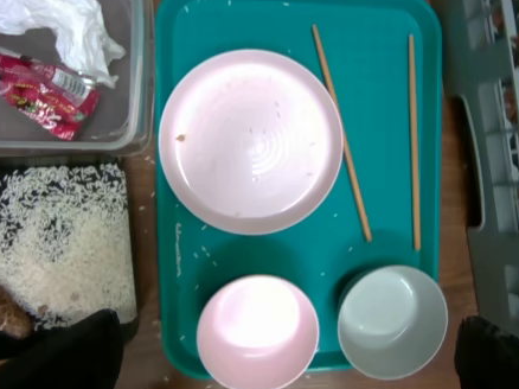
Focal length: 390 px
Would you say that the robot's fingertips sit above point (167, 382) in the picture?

yes

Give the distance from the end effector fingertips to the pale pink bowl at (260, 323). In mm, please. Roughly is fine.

339

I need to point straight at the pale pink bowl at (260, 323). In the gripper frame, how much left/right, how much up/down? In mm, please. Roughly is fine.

left by 34 and down by 235

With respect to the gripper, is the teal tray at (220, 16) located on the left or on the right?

left

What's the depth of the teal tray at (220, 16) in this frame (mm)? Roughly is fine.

397

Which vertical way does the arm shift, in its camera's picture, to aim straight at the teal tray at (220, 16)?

up

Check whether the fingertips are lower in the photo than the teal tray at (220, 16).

yes

